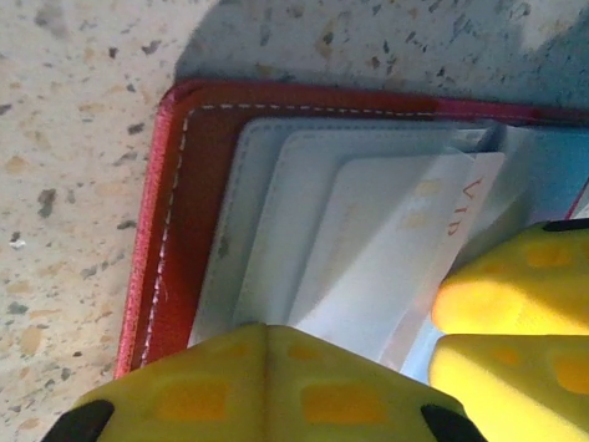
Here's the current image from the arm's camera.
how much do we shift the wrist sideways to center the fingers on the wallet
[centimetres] right 0.5 centimeters
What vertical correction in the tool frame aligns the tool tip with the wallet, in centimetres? up 3.1 centimeters
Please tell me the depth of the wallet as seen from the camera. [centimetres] around 8.2 centimeters
